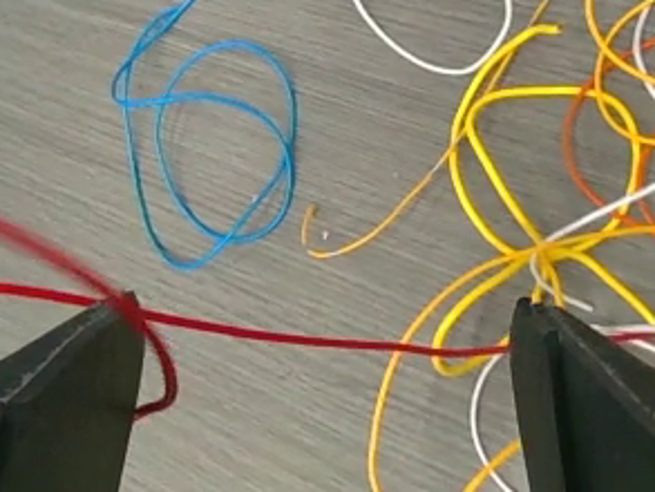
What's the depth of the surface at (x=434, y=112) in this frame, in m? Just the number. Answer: 0.324
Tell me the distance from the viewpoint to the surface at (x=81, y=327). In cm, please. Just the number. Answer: 12.9
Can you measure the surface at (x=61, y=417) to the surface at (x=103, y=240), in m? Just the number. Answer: 0.281
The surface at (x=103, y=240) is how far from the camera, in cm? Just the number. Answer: 38.4
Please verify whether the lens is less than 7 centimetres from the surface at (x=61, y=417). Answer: no
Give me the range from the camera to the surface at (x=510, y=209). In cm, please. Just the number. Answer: 30.2
